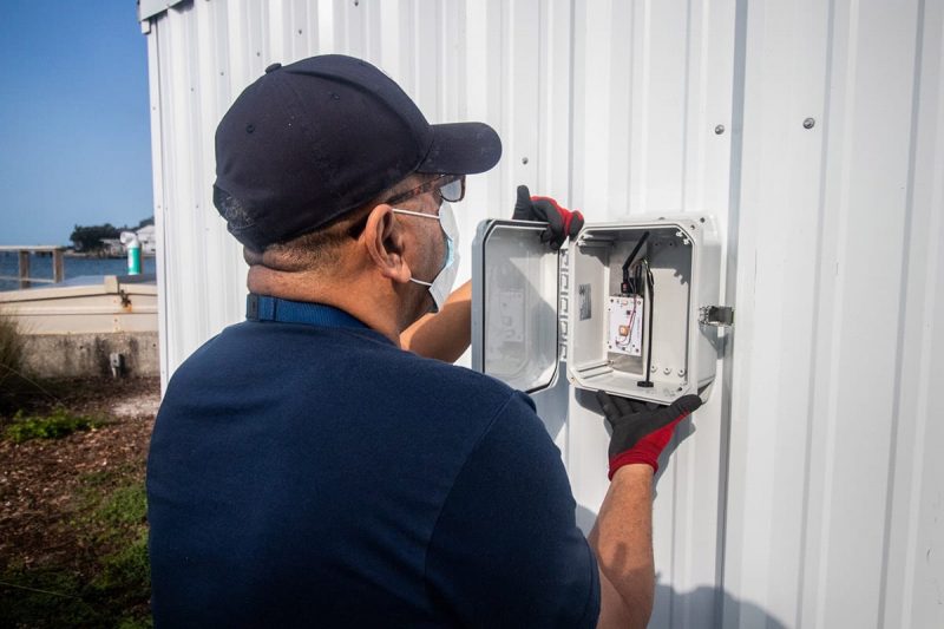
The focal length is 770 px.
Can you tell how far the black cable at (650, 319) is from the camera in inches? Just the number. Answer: 41.7
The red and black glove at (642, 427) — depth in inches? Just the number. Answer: 38.1
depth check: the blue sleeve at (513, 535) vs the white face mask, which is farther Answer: white face mask
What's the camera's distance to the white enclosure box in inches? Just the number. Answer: 43.7
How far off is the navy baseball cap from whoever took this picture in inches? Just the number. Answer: 28.9
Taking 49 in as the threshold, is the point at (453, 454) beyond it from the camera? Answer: no
